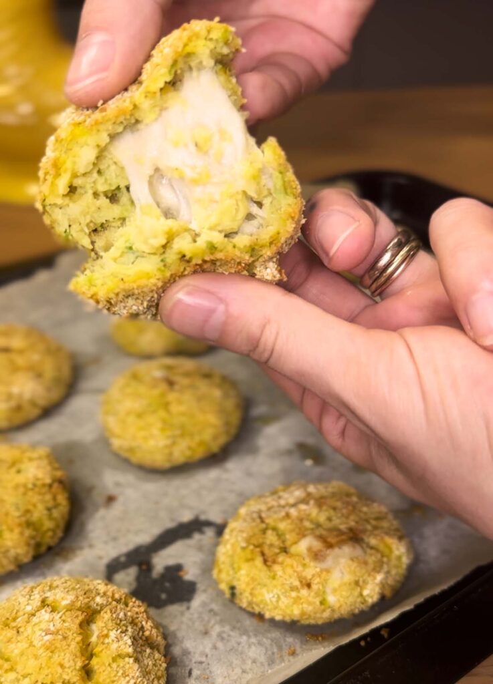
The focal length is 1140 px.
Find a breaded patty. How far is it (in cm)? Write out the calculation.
Pixel: (170, 178)
Edges: (106, 308), (237, 39)
Apparent size = sqrt((237 - 106)^2 + (308 - 39)^2) = 299 px
Physical size ≈ 8.2 cm
Distance = focal length * physical size / apparent size = 1140 * 8.2 / 299 = 31.3 cm
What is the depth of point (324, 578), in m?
0.353
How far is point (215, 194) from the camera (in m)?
0.312
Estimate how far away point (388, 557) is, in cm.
36.3
